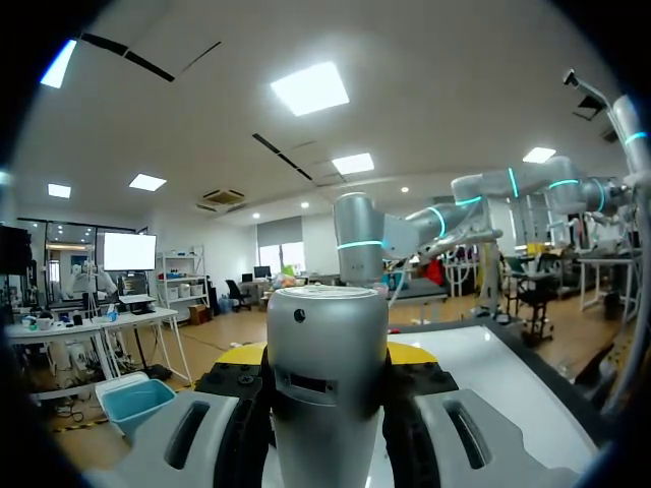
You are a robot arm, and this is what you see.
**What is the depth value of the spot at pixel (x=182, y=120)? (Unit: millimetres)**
1539 mm

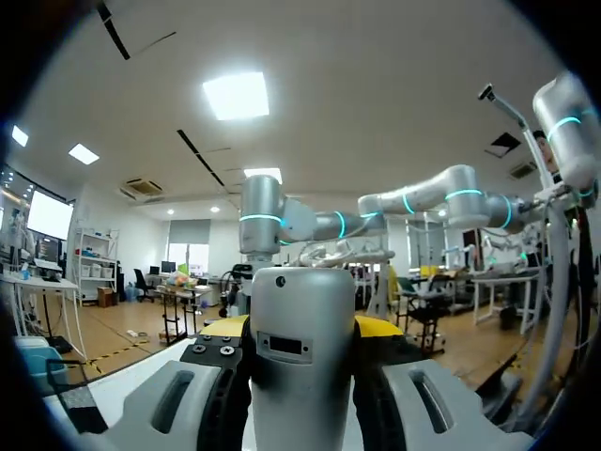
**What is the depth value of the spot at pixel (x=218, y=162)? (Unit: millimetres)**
2750 mm

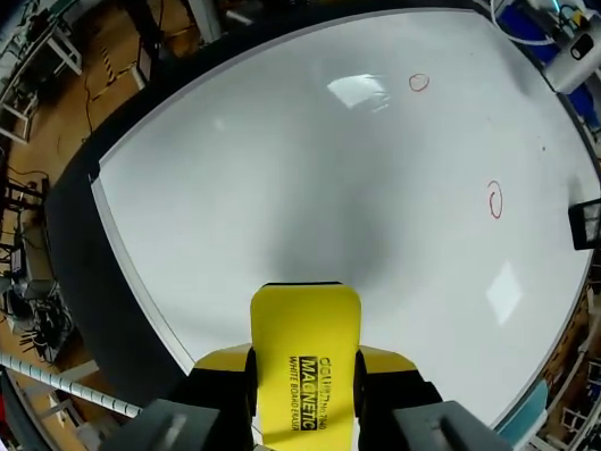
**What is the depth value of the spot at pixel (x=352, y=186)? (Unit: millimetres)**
201 mm

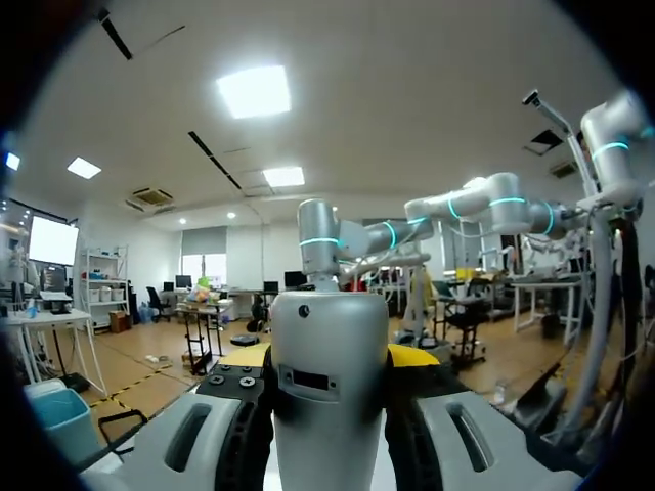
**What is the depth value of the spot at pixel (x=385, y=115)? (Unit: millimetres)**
1930 mm

